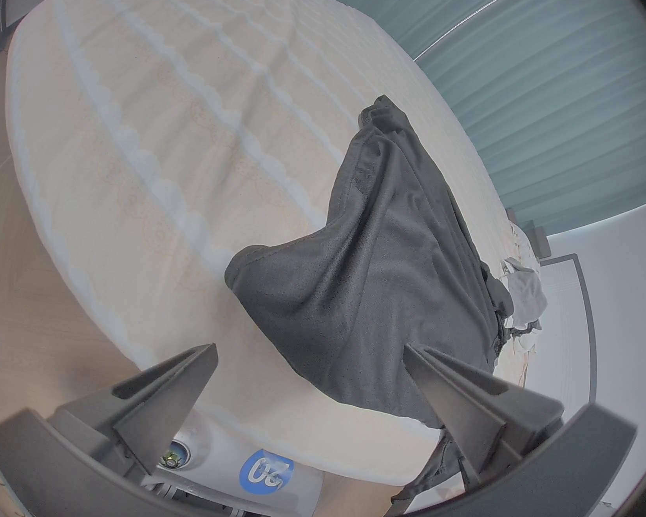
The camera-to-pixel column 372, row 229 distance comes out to 17.8 centimeters.
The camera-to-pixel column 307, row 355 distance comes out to 12.6 centimeters.
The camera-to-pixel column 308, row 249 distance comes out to 14.0 centimeters.
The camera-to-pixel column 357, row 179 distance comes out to 19.0 centimeters.
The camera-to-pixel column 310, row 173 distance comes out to 16.3 centimeters.
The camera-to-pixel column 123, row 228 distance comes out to 8.2 centimeters.
